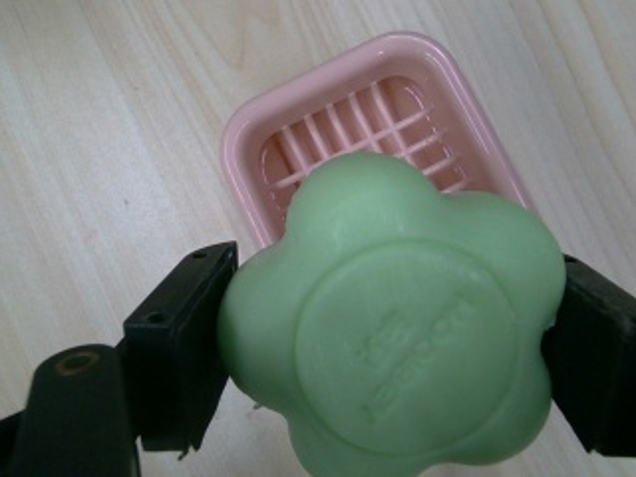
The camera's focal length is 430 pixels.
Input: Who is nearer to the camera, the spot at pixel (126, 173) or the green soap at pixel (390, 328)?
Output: the green soap at pixel (390, 328)
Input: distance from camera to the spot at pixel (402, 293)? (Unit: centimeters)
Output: 7 centimeters
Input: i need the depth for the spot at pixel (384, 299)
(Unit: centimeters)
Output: 7 centimeters
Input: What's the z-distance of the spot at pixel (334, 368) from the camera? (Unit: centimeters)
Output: 7 centimeters
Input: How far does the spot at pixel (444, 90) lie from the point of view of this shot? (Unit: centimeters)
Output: 14 centimeters
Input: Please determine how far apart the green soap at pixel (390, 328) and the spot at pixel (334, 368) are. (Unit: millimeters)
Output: 11 millimeters
